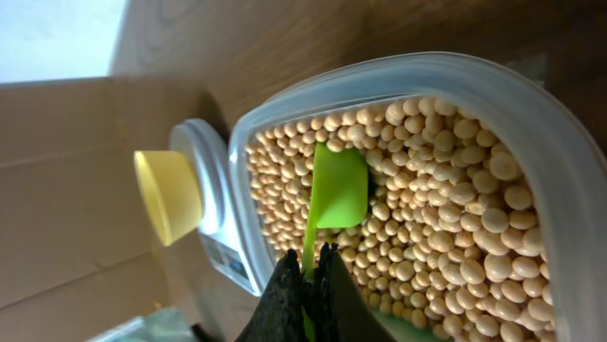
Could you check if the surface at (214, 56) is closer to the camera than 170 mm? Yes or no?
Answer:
No
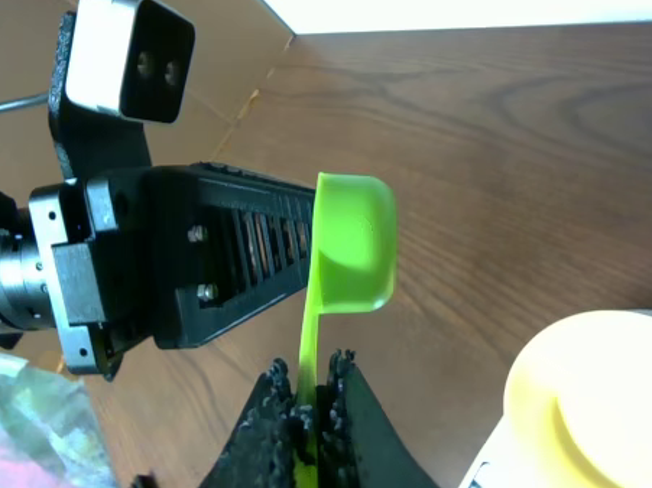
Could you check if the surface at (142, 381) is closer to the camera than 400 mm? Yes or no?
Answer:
No
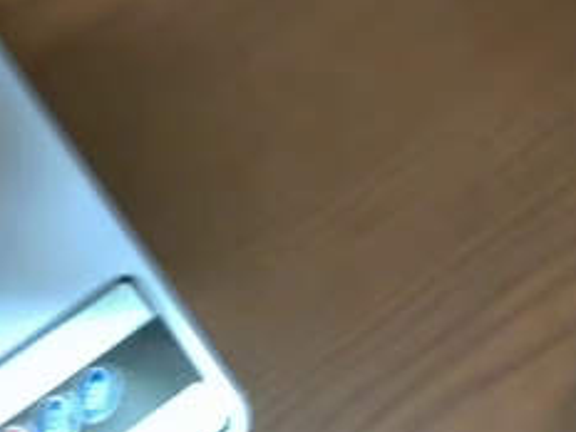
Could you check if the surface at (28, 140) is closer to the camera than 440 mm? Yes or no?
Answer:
Yes
